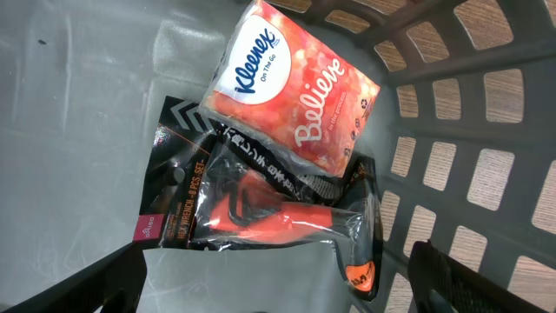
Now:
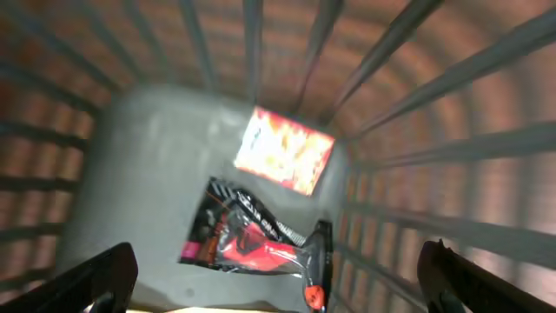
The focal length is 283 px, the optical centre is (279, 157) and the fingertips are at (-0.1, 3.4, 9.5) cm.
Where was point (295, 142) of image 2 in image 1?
[328, 79]
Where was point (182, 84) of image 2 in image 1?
out of view
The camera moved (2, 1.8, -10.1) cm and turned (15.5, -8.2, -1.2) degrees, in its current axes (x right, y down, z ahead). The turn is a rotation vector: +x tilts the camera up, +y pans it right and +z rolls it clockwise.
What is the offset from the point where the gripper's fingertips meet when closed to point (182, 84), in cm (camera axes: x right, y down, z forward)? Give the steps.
Match in image 1: out of view, so can't triangulate
Depth ≈ 23.7 cm
Right of the camera = (x - centre x) * depth / focal length = (182 - 279) * 23.7 / 283 = -8.1 cm
Down from the camera = (y - centre y) * depth / focal length = (84 - 157) * 23.7 / 283 = -6.1 cm
From the fingertips = (right, down, depth) - fingertips = (-8.1, -6.1, 23.7) - (-0.1, 3.4, 9.5) = (-8.0, -9.5, 14.2) cm
Between the fingers? no
